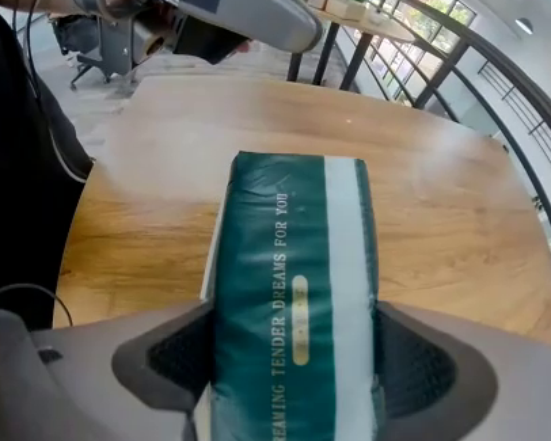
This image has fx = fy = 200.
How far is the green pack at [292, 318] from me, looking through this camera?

It's roughly 0.080 metres from the lens.

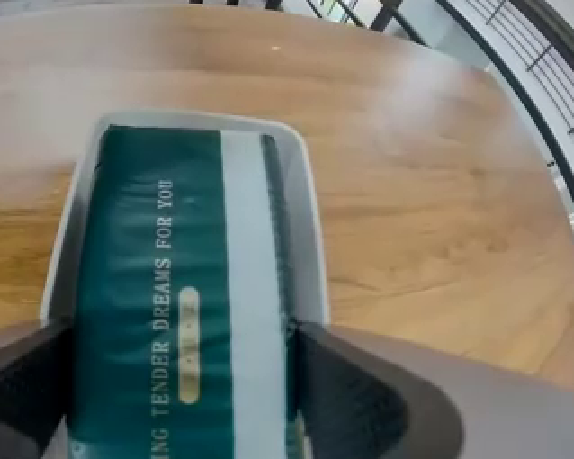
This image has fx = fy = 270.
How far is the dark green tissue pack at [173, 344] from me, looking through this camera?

It's roughly 0.072 metres from the lens.

